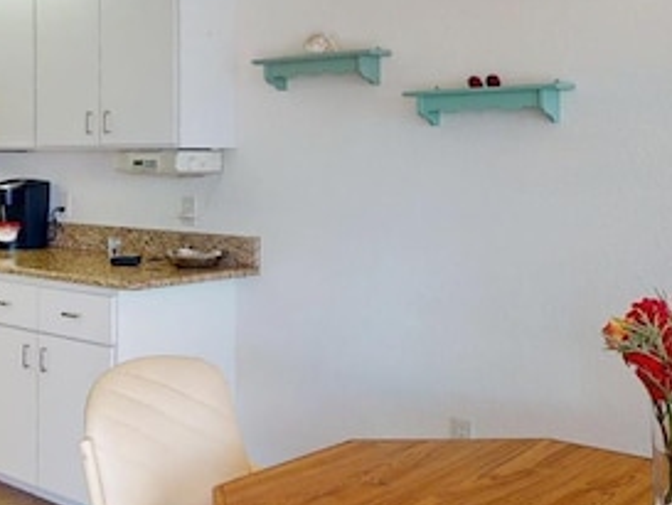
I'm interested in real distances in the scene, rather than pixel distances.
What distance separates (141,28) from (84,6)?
1.12 ft

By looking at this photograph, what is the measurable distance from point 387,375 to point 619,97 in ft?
4.06

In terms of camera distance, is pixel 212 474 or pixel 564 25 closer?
pixel 212 474

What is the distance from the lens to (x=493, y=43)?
339 cm

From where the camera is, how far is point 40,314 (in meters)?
3.90

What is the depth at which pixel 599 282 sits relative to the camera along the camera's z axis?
322 cm

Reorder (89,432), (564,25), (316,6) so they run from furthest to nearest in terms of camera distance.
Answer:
1. (316,6)
2. (564,25)
3. (89,432)

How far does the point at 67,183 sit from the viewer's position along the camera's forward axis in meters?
4.80

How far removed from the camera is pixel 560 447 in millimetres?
2356

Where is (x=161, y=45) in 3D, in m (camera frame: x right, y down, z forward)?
(-0.67, -0.80, 3.93)

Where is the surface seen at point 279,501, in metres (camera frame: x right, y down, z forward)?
(-0.11, 0.45, 1.94)

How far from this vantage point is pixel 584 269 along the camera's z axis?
10.7 ft

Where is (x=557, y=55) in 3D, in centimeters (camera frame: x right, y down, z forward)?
(67, -61, 325)

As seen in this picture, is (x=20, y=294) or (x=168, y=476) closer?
(x=168, y=476)

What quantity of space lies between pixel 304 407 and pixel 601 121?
5.09ft

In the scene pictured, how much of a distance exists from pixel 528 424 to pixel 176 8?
195cm

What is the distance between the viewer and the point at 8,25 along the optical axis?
4.43m

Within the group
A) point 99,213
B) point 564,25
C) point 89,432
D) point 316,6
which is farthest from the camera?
point 99,213

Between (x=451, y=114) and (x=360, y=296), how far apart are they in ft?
2.42

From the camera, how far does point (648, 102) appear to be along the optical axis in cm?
309

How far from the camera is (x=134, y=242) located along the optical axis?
450 cm

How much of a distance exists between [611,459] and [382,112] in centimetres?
172
